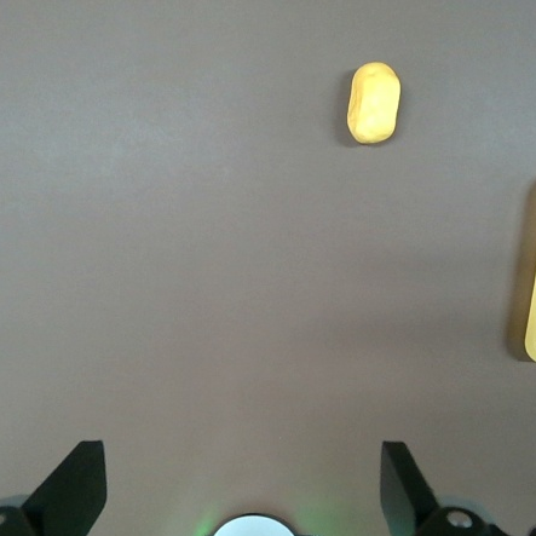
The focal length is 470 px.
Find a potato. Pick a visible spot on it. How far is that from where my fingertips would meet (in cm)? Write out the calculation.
Where the fingertips would meet: pixel (243, 472), depth ≈ 16.4 cm
Potato: pixel (375, 90), depth ≈ 55.5 cm
Ahead = object depth - fingertip depth = 55.5 - 16.4 = 39.1 cm
Right of the fingertips ≈ 13.2 cm
Down from the fingertips ≈ -30.6 cm
Distance = sqrt(ahead^2 + right^2 + down^2) = sqrt(39.1^2 + 13.2^2 + (-30.6)^2) = 51.4 cm
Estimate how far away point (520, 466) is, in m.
0.708
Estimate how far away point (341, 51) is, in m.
0.590
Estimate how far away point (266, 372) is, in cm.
68.7
